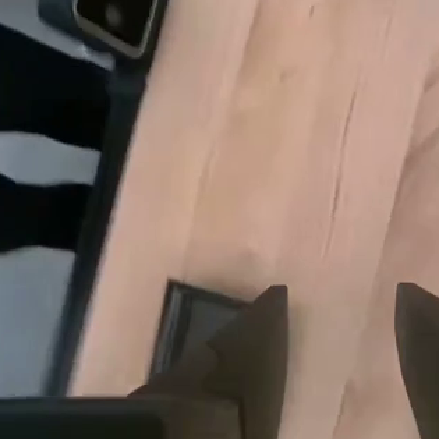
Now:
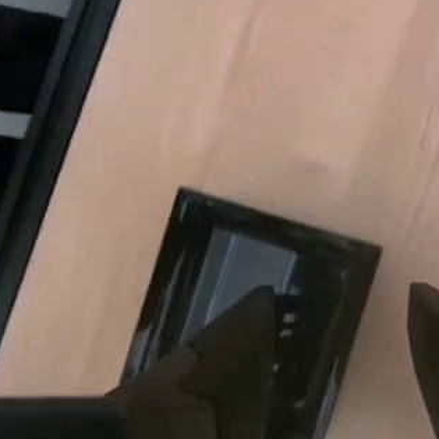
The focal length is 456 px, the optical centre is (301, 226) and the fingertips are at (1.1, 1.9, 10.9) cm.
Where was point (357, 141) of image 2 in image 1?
[278, 236]
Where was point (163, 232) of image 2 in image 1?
[161, 311]
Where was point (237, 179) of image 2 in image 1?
[206, 266]
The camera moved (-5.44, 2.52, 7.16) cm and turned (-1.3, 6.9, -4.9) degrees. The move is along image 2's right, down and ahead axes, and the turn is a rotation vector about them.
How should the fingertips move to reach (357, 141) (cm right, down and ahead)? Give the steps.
Same point in image 1: (278, 236)
Lens distortion: small
With the camera's turn undone = (278, 236) rotated by (1.3, -6.9, 4.9) degrees = (222, 221)
Disparity in x = 222 - 357 = -135 px
Pixels from centre = 222 - 301 = -79 px
Depth = (focal length · move right - pixels from centre · move ahead) / disparity = (456 · (-5.44) - (-79) · 7.16) / (-135) = (-2480.64 - (-565.64)) / (-135) = -1915 / (-135) = 14.2 cm
Right of the camera = (x - centre x) · depth / focal length = (357 - 301) · 14.2 / 456 = 1.7 cm
Down from the camera = (y - centre y) · depth / focal length = (141 - 226) · 14.2 / 456 = -2.6 cm
From the fingertips = (right, down, depth) - fingertips = (1.7, -2.6, 14.2) - (1.1, 1.9, 10.9) = (0.6, -4.5, 3.3) cm
Would the fingertips close on that exact spot? no
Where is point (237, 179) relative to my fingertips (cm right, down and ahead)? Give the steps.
Same point in image 1: (206, 266)
Lens distortion: small
With the camera's turn undone = (206, 266) rotated by (1.3, -6.9, 4.9) degrees = (144, 246)
Disparity in x = 144 - 237 = -93 px
Pixels from centre = 144 - 301 = -157 px
Depth = (focal length · move right - pixels from centre · move ahead) / disparity = (456 · (-5.44) - (-157) · 7.16) / (-93) = (-2480.64 - (-1124.12)) / (-93) = -1356.52 / (-93) = 14.6 cm
Right of the camera = (x - centre x) · depth / focal length = (237 - 301) · 14.6 / 456 = -2.0 cm
Down from the camera = (y - centre y) · depth / focal length = (179 - 226) · 14.6 / 456 = -1.5 cm
From the fingertips = (right, down, depth) - fingertips = (-2.0, -1.5, 14.6) - (1.1, 1.9, 10.9) = (-3.1, -3.4, 3.7) cm
Would the fingertips close on that exact spot? no
